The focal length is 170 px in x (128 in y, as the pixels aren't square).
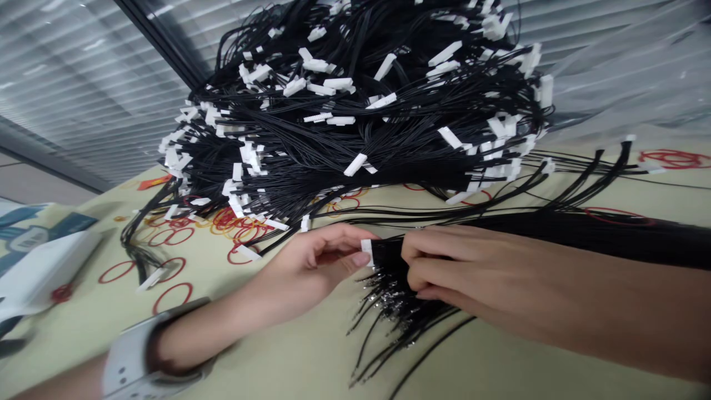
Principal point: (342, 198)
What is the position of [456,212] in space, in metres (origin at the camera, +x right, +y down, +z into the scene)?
(0.129, 0.021, 0.197)

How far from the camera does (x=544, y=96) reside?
146mm

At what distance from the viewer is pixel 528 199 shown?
193mm

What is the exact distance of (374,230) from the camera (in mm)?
197

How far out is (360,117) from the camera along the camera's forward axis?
8.02 inches

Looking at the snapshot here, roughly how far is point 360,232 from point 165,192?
1.028ft

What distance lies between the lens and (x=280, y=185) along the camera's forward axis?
0.210m

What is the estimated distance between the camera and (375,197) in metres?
0.243

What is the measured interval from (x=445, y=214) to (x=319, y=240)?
0.486ft

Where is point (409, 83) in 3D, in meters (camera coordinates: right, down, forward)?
(0.070, -0.159, 0.181)

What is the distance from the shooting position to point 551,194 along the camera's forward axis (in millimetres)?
192

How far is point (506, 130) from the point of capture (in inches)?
7.27

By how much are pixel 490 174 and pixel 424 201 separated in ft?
0.262

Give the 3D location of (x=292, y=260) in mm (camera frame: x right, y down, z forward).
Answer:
(-35, 58, 123)

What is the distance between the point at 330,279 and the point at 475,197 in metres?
0.202

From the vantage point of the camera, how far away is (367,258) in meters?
0.145

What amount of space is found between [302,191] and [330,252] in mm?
103
